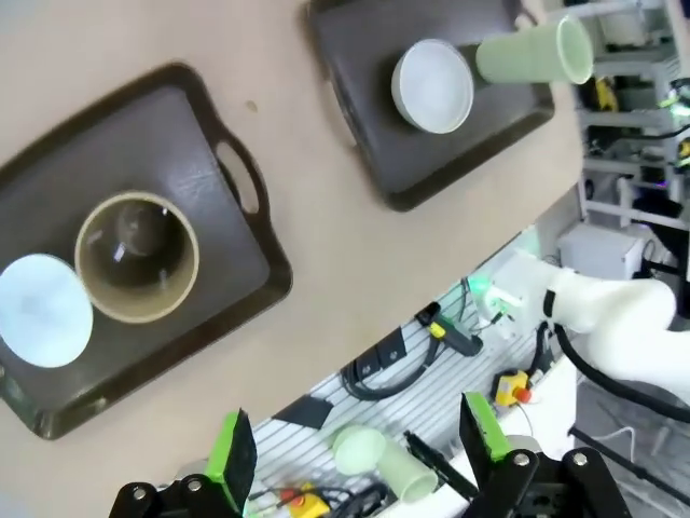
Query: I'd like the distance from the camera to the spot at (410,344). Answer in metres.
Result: 0.798 meters.
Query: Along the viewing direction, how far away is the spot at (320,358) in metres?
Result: 0.549 meters.
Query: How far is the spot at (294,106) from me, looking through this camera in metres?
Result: 0.429 meters.
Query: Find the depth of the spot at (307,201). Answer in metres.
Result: 0.472 meters.
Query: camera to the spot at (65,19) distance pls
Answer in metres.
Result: 0.268 meters.
